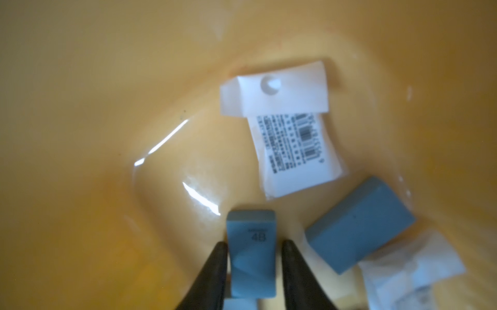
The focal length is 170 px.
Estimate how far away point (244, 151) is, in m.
0.088
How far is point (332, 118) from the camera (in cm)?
8.1
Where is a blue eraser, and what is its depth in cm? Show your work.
Pixel: (366, 220)
Edges: (321, 257), (396, 195)
Size in the image = √((396 − 321)² + (257 − 195)²) = 97 px
Physical size ≈ 4.3 cm
Distance = focal length × physical size / size in the image = 170 × 4.3 / 97 = 7.5 cm
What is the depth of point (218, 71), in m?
0.076
